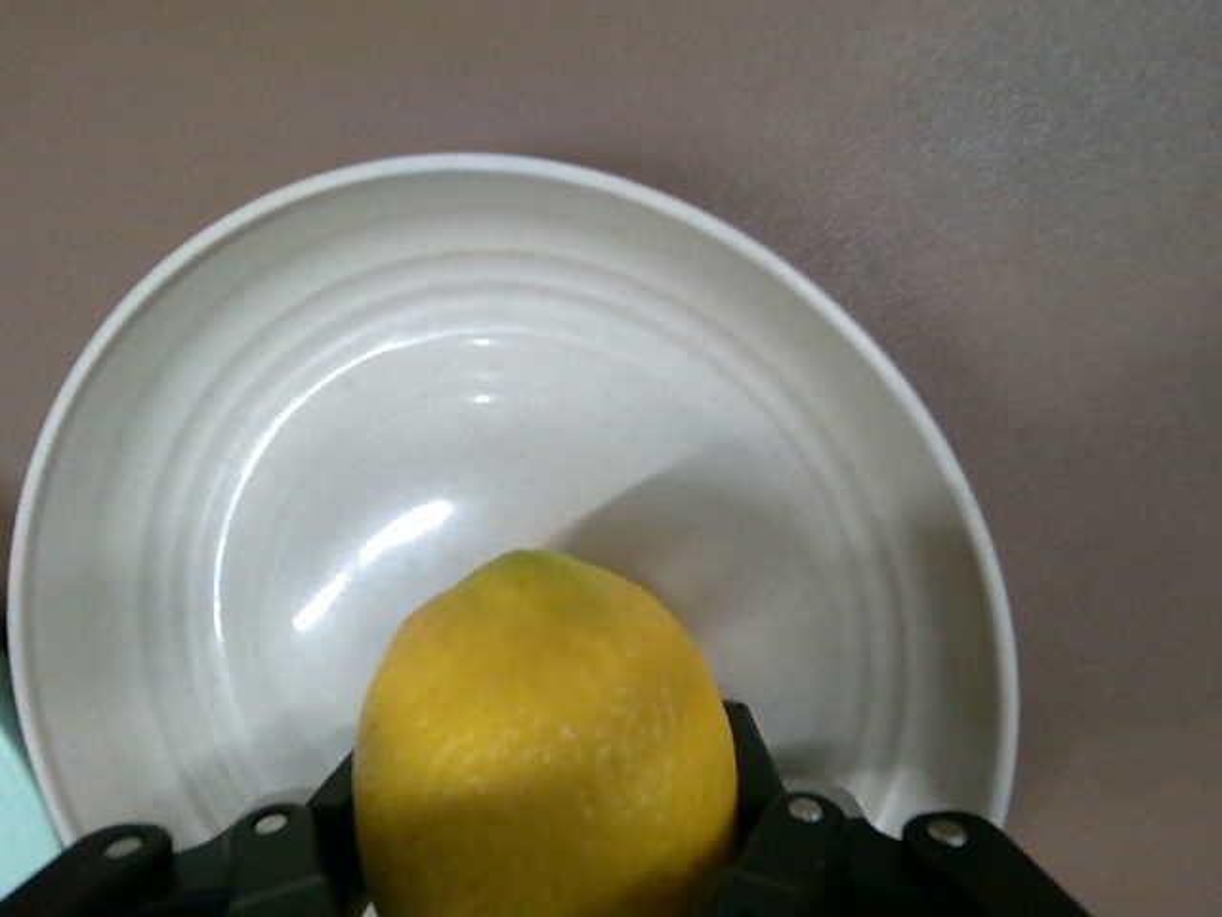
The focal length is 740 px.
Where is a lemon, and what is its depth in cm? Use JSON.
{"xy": [545, 755], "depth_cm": 9.9}
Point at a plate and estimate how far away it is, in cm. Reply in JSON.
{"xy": [478, 383], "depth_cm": 14.8}
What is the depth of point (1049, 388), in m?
0.135
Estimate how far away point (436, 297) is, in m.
0.143
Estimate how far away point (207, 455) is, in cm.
15.7
